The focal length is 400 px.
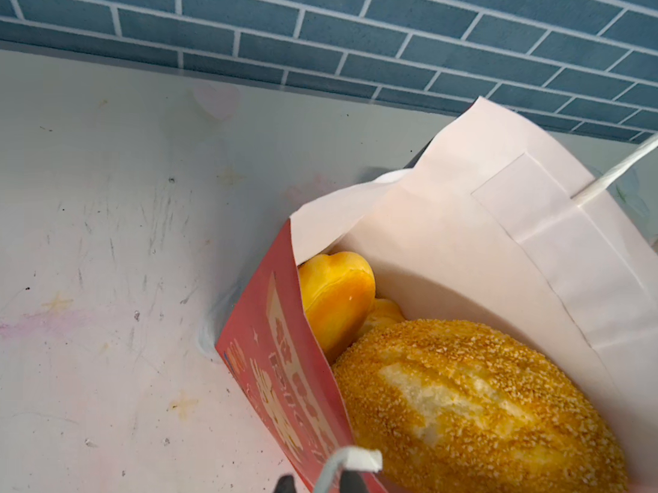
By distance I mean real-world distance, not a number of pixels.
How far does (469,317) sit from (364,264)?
0.230ft

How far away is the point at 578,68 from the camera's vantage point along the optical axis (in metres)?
0.528

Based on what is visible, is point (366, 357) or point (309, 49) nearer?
point (366, 357)

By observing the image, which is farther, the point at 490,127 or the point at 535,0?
the point at 535,0

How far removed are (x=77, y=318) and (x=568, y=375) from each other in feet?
1.212

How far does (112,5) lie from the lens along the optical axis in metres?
0.391

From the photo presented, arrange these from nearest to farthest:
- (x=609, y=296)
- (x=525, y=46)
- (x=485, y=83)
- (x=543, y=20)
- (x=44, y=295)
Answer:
(x=609, y=296) → (x=44, y=295) → (x=543, y=20) → (x=525, y=46) → (x=485, y=83)

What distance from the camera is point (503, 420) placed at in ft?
0.666

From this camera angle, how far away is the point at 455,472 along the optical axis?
0.669 feet

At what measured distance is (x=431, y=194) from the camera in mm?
209

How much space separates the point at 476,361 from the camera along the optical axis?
21.4 centimetres

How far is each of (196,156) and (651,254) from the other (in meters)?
0.392

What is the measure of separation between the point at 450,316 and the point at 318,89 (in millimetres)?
352

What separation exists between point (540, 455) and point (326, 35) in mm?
407

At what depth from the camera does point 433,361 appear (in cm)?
21.9

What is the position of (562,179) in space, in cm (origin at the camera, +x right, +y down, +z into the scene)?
(9.8, -2.6, 17.5)

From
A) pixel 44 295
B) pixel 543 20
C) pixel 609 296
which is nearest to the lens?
pixel 609 296

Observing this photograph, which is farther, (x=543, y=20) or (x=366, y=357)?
(x=543, y=20)

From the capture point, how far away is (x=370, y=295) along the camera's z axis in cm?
27.2

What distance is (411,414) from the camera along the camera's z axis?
0.213 m

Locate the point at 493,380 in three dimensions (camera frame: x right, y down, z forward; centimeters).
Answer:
(8.4, 6.5, 20.9)

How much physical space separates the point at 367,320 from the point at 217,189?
0.230 meters

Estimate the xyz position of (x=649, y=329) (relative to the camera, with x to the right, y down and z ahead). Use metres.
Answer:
(0.136, 0.033, 0.175)
